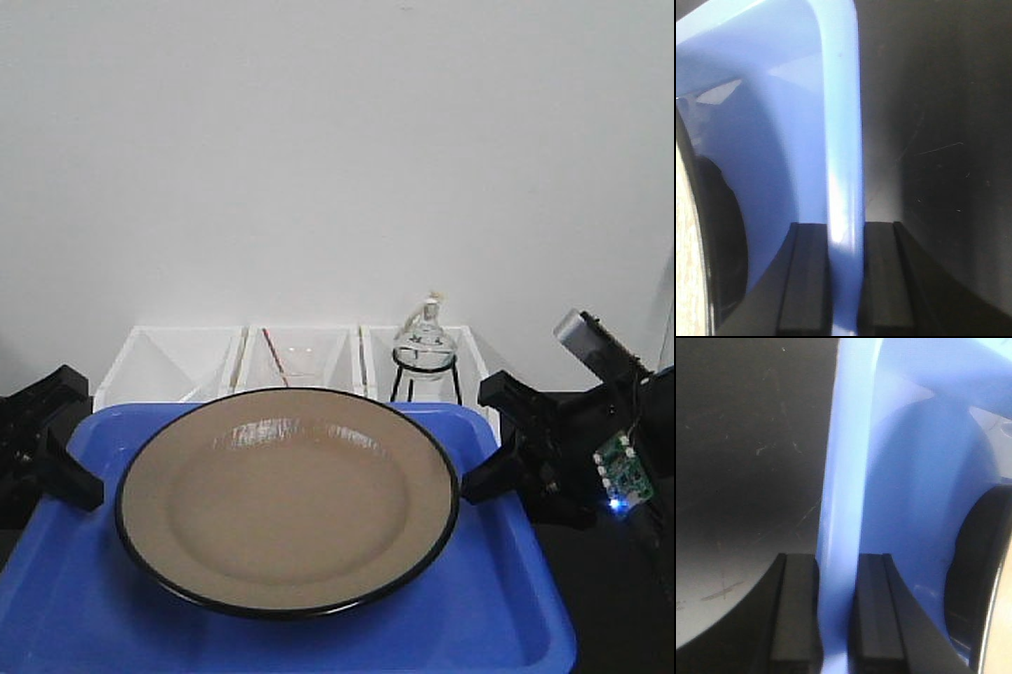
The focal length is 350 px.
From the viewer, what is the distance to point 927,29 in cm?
30.1

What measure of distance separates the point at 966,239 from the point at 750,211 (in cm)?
16.9

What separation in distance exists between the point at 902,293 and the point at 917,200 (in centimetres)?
23.3

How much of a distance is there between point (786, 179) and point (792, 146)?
0.02 metres

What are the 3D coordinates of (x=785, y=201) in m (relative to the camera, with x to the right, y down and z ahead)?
(-0.033, 0.018, 0.193)

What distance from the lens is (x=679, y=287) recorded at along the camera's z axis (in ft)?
0.55

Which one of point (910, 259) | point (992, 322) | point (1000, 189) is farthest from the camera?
point (1000, 189)

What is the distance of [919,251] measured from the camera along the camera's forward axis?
0.293 ft

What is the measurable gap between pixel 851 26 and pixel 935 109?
0.669ft

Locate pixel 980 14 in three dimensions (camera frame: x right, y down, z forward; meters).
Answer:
(0.109, -0.122, 0.272)

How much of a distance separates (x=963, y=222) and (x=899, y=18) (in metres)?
0.19

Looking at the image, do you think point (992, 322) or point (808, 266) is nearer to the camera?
point (992, 322)

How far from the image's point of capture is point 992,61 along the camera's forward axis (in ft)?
0.88

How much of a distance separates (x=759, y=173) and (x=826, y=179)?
111mm

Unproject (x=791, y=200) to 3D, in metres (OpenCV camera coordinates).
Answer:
(-0.029, 0.017, 0.191)

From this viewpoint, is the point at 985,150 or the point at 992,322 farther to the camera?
the point at 985,150

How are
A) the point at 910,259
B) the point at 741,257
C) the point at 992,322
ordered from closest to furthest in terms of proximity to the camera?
the point at 992,322 → the point at 910,259 → the point at 741,257

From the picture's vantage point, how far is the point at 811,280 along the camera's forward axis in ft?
0.26

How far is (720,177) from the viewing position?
0.22 metres

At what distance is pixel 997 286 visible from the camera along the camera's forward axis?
26.0cm

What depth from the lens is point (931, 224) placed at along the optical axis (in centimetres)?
29.5

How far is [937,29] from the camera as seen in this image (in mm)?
296

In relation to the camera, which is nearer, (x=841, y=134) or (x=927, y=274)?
(x=927, y=274)
